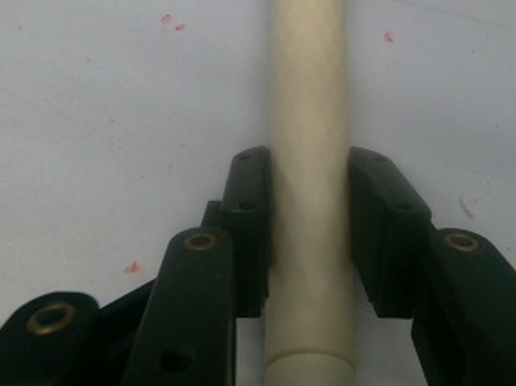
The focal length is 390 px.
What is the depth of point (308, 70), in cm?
9.7
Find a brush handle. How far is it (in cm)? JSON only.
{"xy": [308, 117], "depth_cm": 9.4}
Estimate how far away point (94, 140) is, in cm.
11.8
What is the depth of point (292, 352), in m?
0.078
